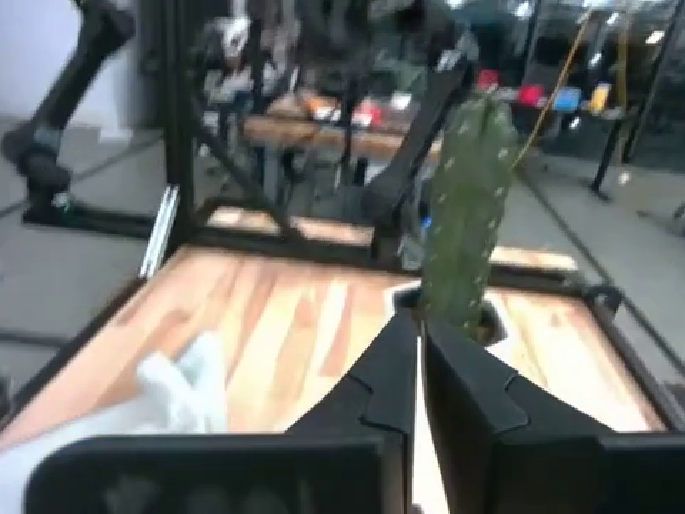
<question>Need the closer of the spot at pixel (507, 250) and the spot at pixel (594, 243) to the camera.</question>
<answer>the spot at pixel (507, 250)</answer>
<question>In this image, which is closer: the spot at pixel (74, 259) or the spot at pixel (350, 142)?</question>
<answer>the spot at pixel (350, 142)</answer>
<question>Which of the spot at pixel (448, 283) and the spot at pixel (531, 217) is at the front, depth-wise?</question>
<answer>the spot at pixel (448, 283)</answer>
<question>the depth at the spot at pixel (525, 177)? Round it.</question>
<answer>4.6 meters</answer>
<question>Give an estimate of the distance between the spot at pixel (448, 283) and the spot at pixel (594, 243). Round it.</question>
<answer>3.4 meters</answer>
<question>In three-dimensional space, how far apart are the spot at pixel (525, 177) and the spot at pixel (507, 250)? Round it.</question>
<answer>4.1 meters</answer>
